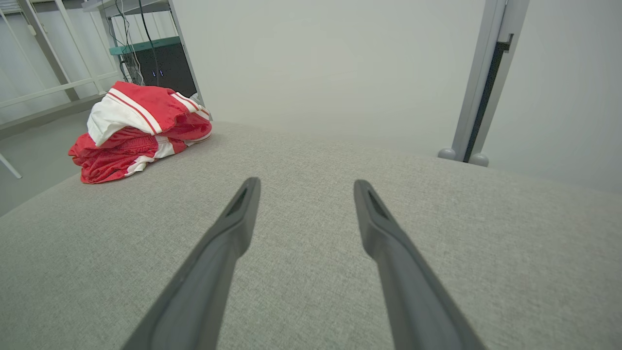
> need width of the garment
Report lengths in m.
About 0.202 m.
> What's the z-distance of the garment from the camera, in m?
0.377 m or so.
